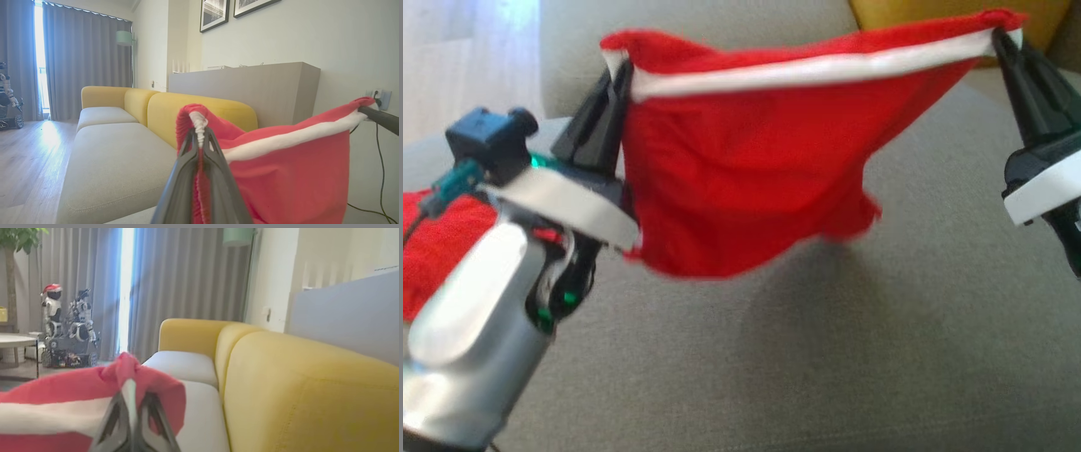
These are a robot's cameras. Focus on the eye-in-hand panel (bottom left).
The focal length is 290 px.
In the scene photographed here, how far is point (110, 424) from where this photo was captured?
7.9 cm

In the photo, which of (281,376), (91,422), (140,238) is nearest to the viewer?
(91,422)

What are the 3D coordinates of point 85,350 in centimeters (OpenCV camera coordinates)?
(-139.5, 11.1, 340.5)

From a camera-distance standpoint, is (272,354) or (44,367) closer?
(272,354)

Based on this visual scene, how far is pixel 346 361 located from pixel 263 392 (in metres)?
0.176

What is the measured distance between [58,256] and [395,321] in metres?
3.978

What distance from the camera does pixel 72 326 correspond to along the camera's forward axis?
3.424 meters

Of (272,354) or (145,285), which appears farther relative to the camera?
(145,285)

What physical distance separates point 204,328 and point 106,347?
1604 mm

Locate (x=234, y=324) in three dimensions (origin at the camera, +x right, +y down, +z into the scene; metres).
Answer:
(0.294, -0.129, 2.703)

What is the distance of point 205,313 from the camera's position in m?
3.854

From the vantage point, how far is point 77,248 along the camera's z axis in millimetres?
3816

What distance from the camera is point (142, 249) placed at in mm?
3823

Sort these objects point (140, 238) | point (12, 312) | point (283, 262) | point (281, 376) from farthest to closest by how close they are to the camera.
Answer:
point (140, 238)
point (12, 312)
point (283, 262)
point (281, 376)

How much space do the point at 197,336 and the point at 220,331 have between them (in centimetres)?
23.0

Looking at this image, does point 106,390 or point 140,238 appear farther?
point 140,238

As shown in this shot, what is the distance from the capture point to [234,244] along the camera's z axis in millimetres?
3420

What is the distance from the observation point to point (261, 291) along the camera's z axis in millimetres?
2823

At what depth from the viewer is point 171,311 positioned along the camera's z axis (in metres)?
3.858

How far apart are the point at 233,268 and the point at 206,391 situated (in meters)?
2.582

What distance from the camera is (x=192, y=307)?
3852 mm

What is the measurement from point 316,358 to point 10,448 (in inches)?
25.65

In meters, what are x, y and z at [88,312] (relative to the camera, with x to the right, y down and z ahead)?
(-1.372, -0.365, 3.489)
